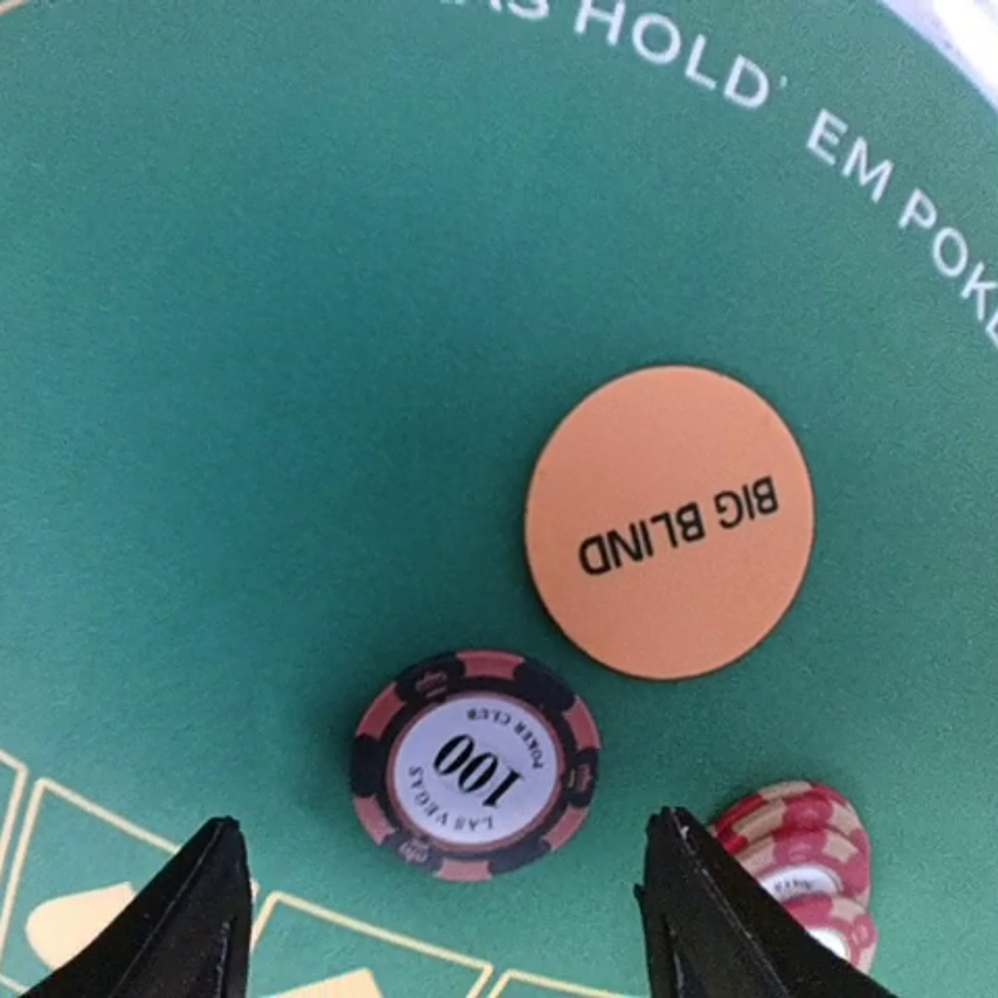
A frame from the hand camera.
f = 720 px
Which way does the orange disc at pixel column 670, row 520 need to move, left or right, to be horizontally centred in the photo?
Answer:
left
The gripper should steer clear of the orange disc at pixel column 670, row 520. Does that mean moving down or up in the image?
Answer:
down
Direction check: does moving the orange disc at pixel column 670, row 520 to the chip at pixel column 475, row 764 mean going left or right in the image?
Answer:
left
